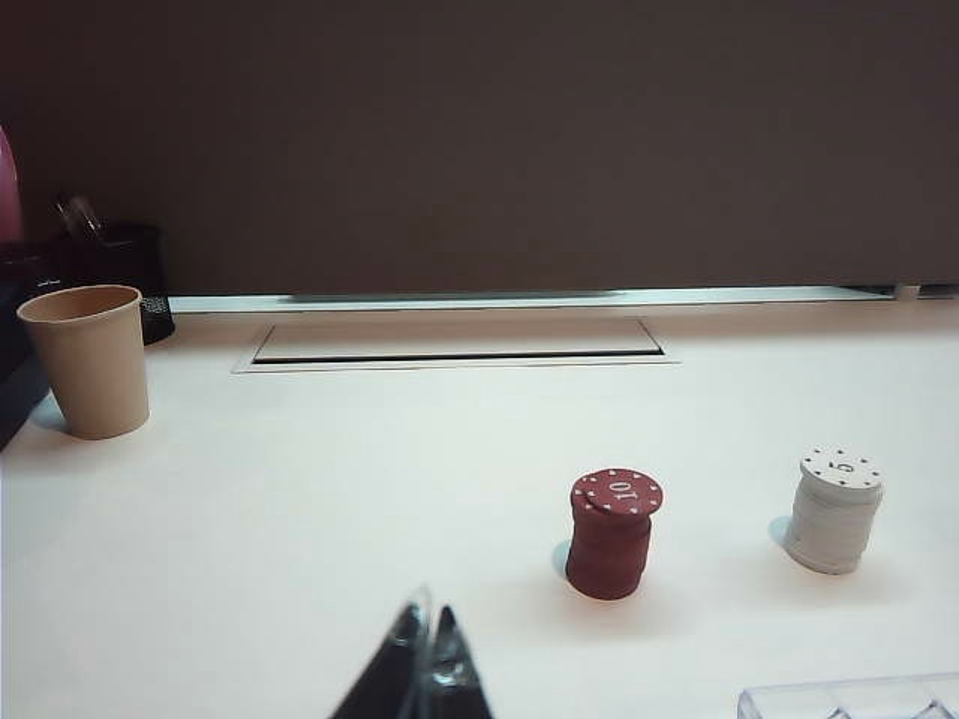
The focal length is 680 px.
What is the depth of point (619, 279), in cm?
72.6
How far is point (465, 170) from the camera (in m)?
0.664
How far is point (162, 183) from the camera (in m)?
0.651
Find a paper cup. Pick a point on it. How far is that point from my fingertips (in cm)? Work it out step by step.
Where the fingertips would meet: at (425, 633), depth ~ 9.5 cm
Paper cup: at (89, 361), depth ~ 46.0 cm
Forward = object depth - fingertip depth = 46.0 - 9.5 = 36.5 cm
Right of the fingertips ~ -26.2 cm
Down from the fingertips ~ -3.8 cm
Distance = sqrt(forward**2 + right**2 + down**2) = sqrt(36.5**2 + (-26.2)**2 + (-3.8)**2) = 45.1 cm
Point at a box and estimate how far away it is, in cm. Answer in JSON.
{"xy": [854, 698], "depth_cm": 29.0}
